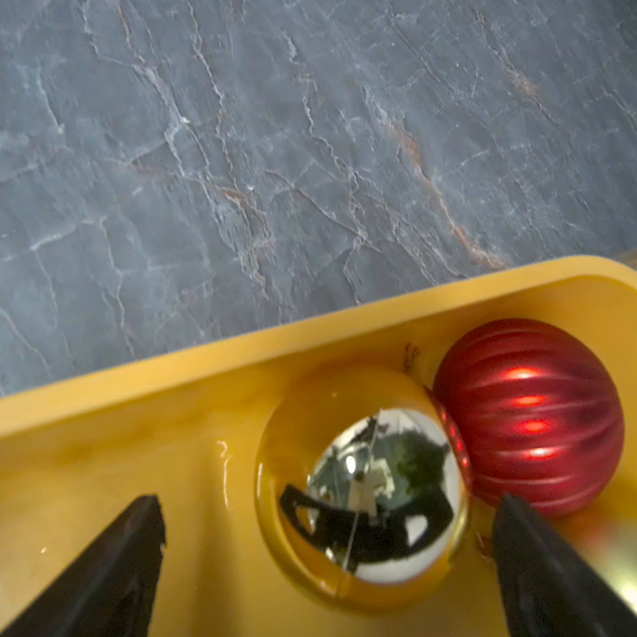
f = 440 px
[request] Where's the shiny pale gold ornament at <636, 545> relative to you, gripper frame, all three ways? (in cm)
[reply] 8.9cm to the right / 3.4cm down / 1.9cm forward
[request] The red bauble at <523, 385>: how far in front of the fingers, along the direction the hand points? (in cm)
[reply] 3.8cm
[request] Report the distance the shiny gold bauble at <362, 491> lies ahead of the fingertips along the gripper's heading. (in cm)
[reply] 0.7cm
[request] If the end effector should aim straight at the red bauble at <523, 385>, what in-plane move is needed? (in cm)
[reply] 5.7cm to the right / 0.4cm up
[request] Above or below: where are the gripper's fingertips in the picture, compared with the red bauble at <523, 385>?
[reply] below
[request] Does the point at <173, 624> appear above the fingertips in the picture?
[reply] no
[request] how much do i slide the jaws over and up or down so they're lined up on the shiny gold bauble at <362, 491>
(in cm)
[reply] 0.8cm to the right / 0.1cm up
